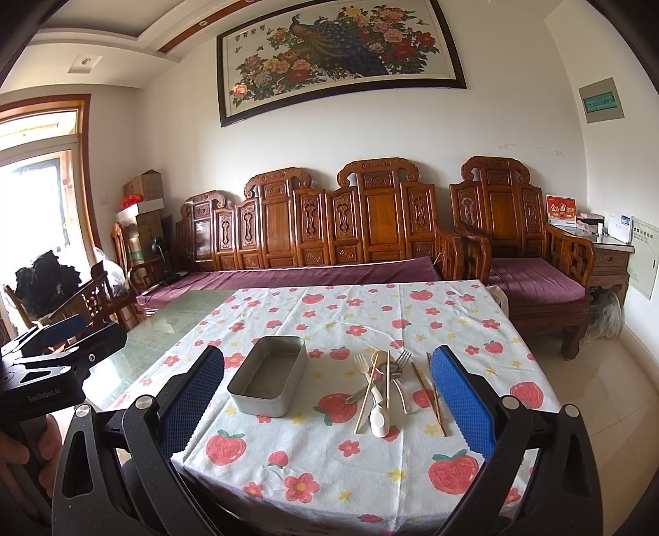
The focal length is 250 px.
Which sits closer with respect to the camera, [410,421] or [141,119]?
[410,421]

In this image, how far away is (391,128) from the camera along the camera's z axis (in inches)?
54.59

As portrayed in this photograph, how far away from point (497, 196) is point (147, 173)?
2816 millimetres

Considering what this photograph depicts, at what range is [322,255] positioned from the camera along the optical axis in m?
1.65

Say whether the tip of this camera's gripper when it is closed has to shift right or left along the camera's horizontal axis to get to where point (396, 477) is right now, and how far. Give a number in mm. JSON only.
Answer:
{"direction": "right", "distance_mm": 98}

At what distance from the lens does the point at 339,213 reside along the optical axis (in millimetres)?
1589

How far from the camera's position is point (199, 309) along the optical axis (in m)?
0.94

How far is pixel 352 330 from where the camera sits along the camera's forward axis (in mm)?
689

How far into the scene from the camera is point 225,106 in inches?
60.48

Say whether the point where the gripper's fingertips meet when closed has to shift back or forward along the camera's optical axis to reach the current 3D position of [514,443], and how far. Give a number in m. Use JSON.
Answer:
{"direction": "back", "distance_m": 0.084}

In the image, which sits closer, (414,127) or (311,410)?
(311,410)

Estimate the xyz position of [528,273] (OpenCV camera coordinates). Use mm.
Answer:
(1033, -22, 1009)

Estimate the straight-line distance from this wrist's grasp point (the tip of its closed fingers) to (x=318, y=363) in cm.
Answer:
47.3

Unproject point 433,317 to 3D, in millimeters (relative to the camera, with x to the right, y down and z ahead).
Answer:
(302, 112, 683)

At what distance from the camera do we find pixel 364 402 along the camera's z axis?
43.5cm

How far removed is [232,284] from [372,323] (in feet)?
3.64

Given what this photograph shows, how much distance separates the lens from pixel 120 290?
151.9cm

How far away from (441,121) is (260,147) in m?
1.27

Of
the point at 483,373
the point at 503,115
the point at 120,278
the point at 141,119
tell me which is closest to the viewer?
the point at 483,373

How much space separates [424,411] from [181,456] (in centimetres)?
45.8

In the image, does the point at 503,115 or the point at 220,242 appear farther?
the point at 220,242

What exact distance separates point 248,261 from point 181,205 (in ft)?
3.02

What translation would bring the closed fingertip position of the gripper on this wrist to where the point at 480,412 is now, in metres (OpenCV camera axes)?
(0.051, 0.010, -0.062)

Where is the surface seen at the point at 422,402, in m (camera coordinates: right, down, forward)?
(0.177, 0.232, 0.411)

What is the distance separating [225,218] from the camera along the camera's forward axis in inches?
71.83

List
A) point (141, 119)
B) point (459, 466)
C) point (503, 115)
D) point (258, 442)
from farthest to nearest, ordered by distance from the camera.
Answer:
point (141, 119) → point (503, 115) → point (258, 442) → point (459, 466)

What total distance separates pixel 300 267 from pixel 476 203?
1.21 meters
